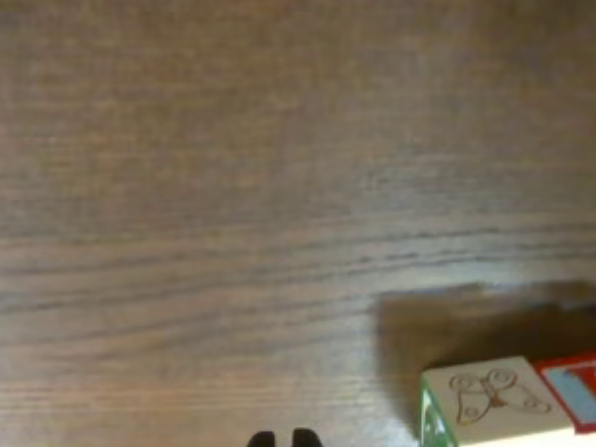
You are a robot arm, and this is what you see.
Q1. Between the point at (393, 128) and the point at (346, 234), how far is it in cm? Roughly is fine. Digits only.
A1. 3

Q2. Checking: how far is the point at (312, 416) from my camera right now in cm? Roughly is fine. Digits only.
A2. 18

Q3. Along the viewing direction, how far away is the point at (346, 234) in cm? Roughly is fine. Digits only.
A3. 16

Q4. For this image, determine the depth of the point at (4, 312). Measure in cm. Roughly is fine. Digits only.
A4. 15

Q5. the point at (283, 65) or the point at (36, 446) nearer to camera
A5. point at (283, 65)

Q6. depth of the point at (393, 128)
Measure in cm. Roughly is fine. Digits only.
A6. 15

